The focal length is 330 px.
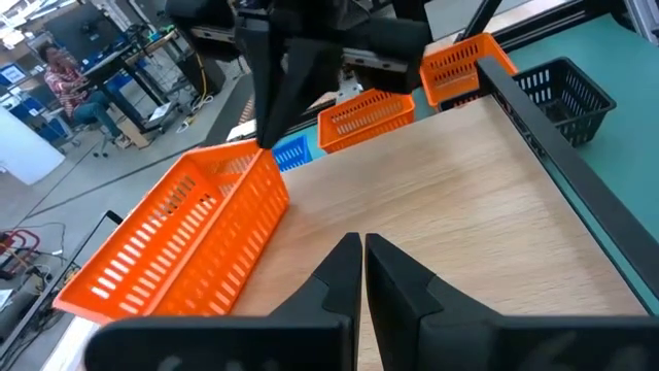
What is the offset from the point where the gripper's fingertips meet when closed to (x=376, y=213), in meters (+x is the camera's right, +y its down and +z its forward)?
(0.019, -0.002, 0.116)

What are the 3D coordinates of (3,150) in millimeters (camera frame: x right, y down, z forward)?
(-4071, -463, 4089)

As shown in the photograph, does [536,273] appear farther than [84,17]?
No

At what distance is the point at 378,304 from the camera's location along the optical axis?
8.4cm

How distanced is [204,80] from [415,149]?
4.091m

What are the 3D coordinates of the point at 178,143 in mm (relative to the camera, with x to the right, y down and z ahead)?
(-1622, -471, 3501)

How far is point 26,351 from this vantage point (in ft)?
7.271

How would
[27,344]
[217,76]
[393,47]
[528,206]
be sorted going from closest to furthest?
1. [528,206]
2. [393,47]
3. [27,344]
4. [217,76]

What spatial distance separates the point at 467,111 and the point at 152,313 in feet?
0.817

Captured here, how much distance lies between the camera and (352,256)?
0.281ft

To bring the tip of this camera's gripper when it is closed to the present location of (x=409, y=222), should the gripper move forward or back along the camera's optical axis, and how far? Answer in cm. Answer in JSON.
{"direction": "forward", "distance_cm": 9.8}

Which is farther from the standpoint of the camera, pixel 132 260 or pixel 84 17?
pixel 84 17

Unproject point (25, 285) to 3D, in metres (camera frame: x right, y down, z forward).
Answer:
(-2.535, 0.804, 2.724)

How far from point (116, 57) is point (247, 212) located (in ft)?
13.514

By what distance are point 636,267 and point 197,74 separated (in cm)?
437.9

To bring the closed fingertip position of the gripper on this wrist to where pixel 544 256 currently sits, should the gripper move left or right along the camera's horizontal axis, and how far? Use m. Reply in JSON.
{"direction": "right", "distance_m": 0.091}

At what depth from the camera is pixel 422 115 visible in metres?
0.527

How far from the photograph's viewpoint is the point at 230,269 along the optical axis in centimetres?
22.2

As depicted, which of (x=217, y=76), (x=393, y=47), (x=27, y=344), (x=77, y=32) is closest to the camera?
(x=393, y=47)

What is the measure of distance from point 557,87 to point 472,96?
0.100 meters

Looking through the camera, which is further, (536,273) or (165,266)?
(165,266)

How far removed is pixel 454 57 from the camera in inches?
21.46

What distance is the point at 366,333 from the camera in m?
0.170

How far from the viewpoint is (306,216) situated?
0.257 m

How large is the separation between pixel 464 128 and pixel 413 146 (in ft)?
0.129

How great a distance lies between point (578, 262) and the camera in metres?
0.149

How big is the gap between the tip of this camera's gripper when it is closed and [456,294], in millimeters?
46
